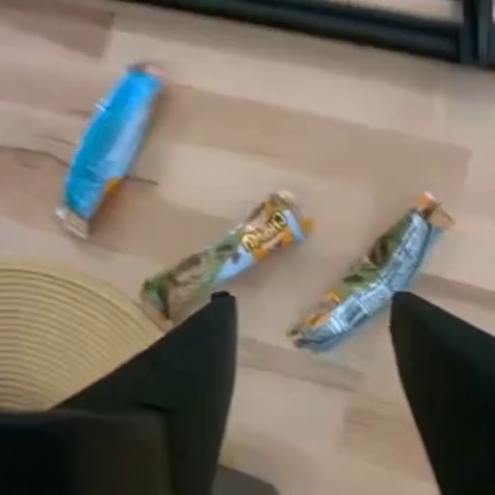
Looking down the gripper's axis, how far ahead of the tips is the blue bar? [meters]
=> 0.224 m
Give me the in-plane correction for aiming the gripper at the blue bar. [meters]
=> left by 0.131 m, then up by 0.002 m
